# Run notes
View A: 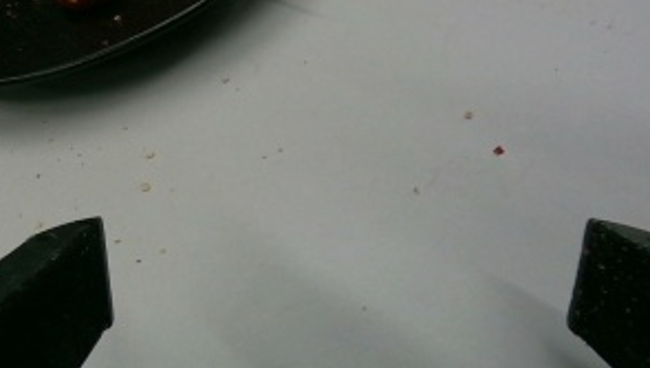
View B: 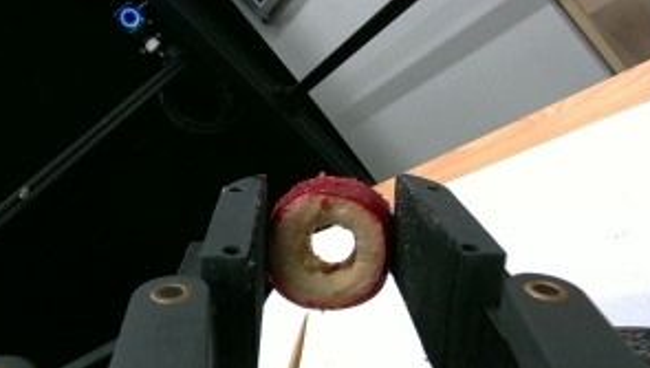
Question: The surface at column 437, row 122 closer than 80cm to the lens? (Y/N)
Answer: N

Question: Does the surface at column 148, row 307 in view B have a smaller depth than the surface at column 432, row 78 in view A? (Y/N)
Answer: Y

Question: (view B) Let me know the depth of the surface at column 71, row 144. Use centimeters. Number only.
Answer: 125

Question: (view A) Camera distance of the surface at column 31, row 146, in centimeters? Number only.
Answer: 17

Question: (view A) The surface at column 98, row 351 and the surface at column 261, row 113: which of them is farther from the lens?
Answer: surface at column 261, row 113

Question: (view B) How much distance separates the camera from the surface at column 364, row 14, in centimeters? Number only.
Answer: 156

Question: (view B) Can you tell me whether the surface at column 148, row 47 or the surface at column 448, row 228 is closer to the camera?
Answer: surface at column 448, row 228

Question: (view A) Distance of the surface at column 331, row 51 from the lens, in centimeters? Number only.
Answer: 17

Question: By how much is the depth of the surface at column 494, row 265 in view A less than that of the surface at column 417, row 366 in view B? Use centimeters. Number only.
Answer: 17

